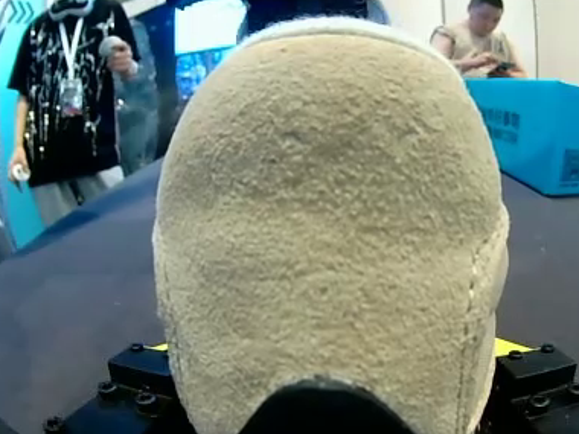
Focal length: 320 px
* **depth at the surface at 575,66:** 1433 mm
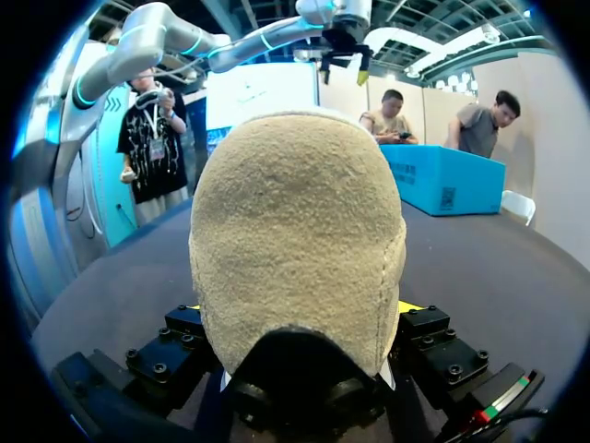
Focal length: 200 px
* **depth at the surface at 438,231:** 267 mm
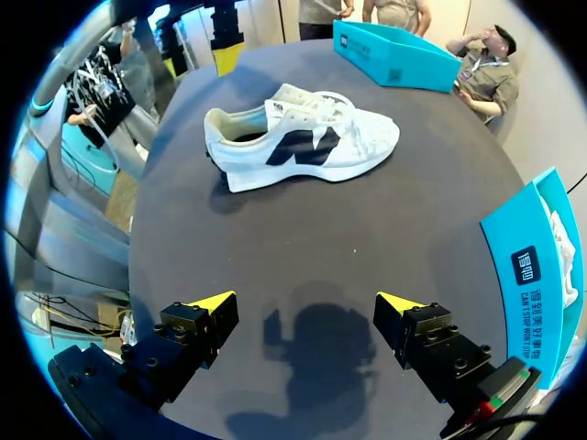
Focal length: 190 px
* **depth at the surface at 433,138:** 310 mm
